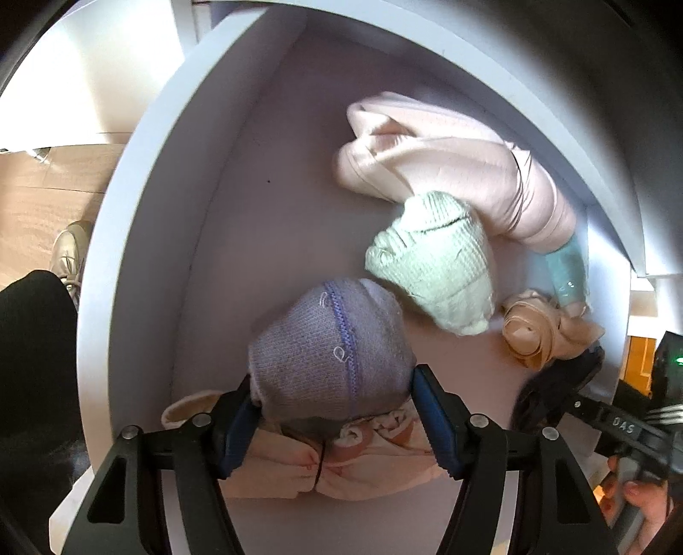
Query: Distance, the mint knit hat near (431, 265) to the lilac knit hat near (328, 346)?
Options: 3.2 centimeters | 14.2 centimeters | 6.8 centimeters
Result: 6.8 centimeters
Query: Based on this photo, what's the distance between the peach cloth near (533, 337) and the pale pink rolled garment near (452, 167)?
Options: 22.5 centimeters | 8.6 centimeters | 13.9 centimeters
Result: 13.9 centimeters
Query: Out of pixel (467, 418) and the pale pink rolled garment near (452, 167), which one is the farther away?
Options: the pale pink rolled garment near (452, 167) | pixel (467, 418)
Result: the pale pink rolled garment near (452, 167)
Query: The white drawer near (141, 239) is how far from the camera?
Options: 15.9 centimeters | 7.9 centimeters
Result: 7.9 centimeters
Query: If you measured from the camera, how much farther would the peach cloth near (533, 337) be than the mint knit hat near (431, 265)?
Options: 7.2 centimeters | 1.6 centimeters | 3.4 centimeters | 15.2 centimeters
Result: 3.4 centimeters
